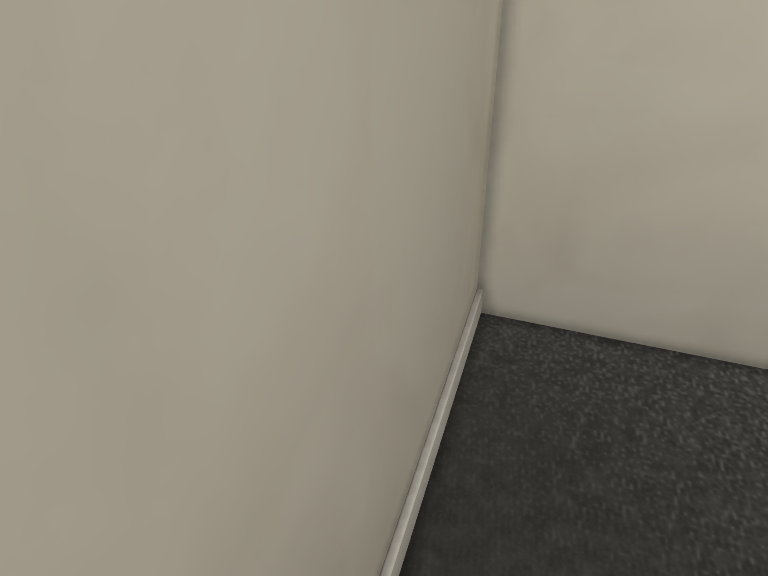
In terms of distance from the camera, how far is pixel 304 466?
1.305ft

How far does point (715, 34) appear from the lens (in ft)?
2.616

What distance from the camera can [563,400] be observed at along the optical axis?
111.4 cm

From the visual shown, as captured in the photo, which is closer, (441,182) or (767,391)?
(441,182)

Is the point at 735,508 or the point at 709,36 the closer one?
the point at 709,36

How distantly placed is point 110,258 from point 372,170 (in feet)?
0.891

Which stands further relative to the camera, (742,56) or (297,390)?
(742,56)

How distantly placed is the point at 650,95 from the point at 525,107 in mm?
224

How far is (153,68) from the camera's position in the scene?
185 millimetres

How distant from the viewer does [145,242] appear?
19.7cm

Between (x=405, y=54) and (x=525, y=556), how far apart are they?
2.780 feet

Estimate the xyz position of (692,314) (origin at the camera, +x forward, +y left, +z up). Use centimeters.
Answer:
(113.0, -72.8, -6.3)

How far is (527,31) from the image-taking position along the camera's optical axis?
35.02 inches

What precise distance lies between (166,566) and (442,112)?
1.805 ft

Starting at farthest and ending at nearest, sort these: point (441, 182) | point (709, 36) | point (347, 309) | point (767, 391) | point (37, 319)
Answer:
point (767, 391) → point (709, 36) → point (441, 182) → point (347, 309) → point (37, 319)

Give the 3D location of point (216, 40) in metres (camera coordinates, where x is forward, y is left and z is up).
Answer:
(0.214, 0.075, 0.110)

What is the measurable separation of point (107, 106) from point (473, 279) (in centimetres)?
108.5

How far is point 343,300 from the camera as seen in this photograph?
412 millimetres

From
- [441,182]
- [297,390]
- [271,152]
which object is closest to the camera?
[271,152]

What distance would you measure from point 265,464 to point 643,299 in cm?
108.5

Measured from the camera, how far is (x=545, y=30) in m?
0.879

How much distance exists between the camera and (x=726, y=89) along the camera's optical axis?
2.750ft

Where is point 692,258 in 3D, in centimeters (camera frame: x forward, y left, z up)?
(104.6, -67.5, 6.5)
